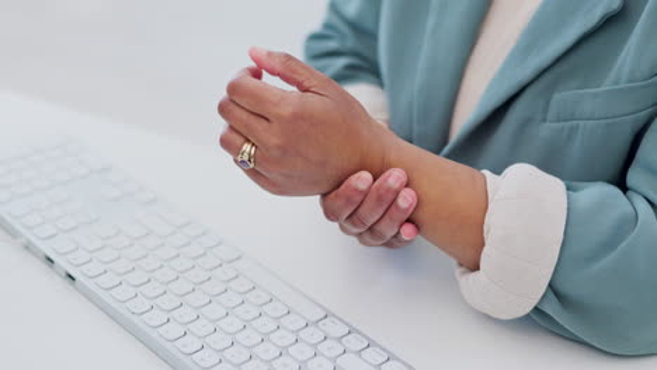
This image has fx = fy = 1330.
The distance from the camera to the white shirt cuff seen at (x=517, y=243) is 107.5 cm.
